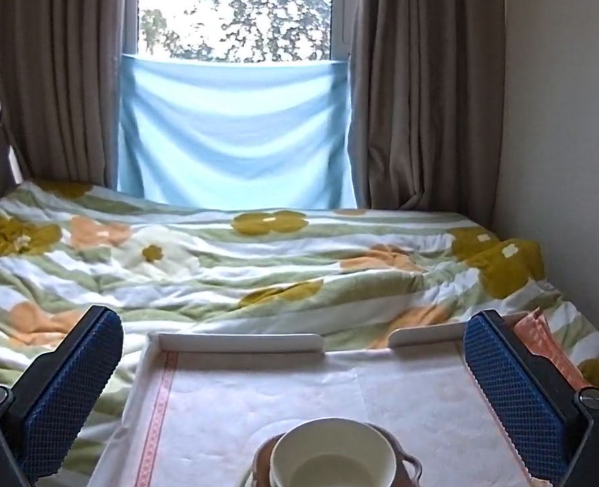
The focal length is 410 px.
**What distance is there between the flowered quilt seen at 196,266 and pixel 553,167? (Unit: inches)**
48.3

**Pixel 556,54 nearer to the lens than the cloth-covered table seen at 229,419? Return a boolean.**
False

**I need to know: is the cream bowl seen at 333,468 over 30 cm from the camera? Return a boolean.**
True

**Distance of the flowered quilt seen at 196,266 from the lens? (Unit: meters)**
1.196

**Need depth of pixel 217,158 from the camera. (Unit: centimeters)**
171.2

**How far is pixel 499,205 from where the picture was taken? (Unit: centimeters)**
158.7

